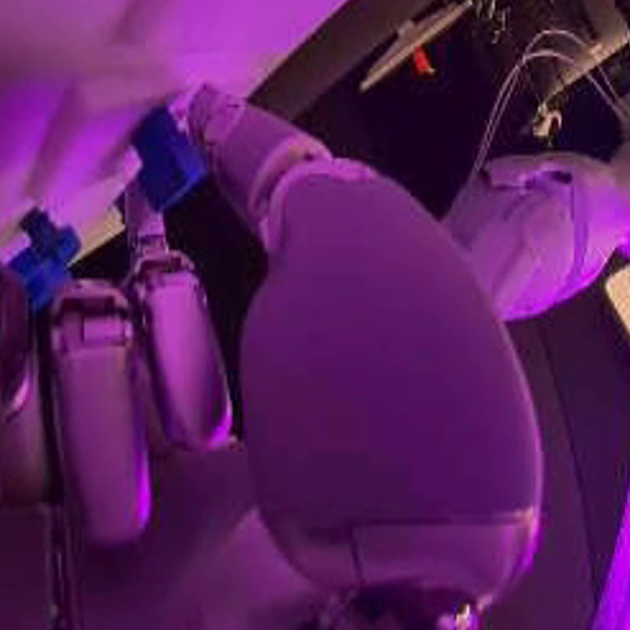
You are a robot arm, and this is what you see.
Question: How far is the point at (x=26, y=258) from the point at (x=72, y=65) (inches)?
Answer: It's about 4.5in.

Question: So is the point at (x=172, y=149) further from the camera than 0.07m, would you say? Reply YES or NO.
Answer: YES

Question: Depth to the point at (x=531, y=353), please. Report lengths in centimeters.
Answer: I'd say 212.7cm.

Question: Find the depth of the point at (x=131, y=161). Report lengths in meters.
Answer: I'd estimate 0.129m.

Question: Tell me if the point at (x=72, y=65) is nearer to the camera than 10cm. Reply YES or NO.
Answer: YES

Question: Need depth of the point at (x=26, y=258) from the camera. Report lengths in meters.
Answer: About 0.128m from the camera.

